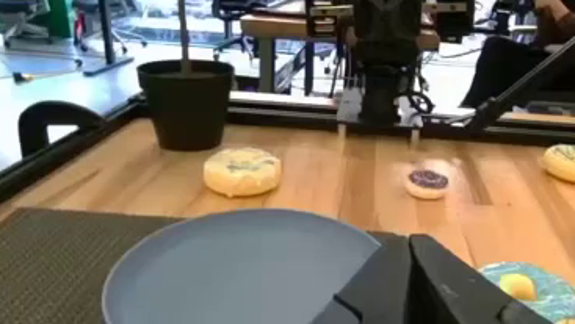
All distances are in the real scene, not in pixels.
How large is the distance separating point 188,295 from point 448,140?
0.489 metres

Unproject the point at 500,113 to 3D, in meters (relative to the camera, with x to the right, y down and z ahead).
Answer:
(0.320, -0.073, 0.726)

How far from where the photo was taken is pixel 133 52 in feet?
15.104

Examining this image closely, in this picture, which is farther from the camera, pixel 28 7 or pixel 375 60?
pixel 28 7

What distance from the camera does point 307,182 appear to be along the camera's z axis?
58.1 centimetres

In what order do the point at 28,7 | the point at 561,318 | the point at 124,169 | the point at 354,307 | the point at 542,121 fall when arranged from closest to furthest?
the point at 354,307, the point at 561,318, the point at 124,169, the point at 542,121, the point at 28,7

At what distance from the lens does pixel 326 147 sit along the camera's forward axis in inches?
27.06

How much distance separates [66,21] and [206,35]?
4.185ft

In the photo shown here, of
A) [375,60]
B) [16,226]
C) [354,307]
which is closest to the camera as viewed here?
[354,307]

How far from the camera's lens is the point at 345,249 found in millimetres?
400

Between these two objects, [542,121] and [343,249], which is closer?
[343,249]

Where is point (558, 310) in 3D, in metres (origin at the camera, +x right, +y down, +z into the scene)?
(0.181, 0.100, 0.314)

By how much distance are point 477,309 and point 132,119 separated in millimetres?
762

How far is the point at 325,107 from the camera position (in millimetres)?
805

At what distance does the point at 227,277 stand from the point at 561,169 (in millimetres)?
436

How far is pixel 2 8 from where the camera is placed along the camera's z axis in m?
4.399

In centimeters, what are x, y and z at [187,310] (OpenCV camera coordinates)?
(-6.7, 10.2, 36.0)

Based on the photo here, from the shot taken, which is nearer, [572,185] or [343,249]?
[343,249]

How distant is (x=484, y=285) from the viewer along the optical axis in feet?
0.248

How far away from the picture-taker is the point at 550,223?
0.489m

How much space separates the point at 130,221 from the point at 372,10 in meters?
0.319

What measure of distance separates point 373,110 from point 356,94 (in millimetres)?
79

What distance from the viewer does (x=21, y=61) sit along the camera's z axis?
4419 mm
